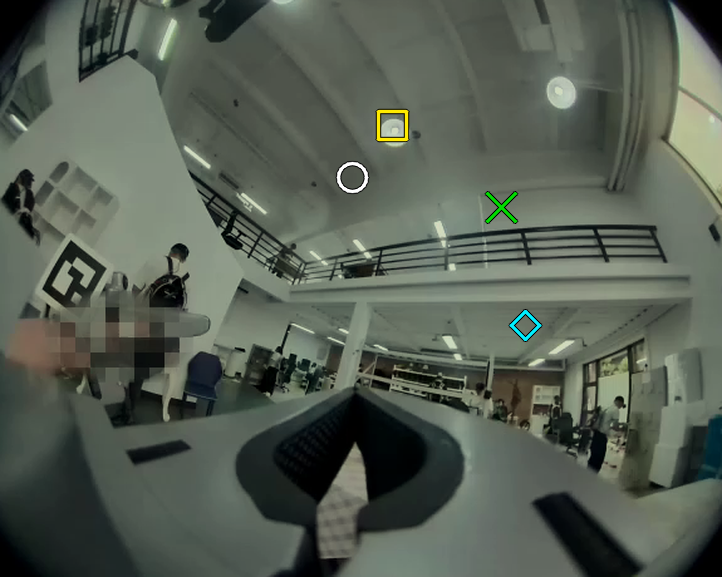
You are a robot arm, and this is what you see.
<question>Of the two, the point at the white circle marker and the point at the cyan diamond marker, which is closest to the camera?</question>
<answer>The point at the cyan diamond marker</answer>
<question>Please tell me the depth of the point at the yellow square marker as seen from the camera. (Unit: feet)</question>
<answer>9.0 ft</answer>
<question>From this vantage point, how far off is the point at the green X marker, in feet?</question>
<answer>9.9 ft</answer>
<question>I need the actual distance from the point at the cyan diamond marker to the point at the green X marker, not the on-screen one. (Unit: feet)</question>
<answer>7.7 ft</answer>
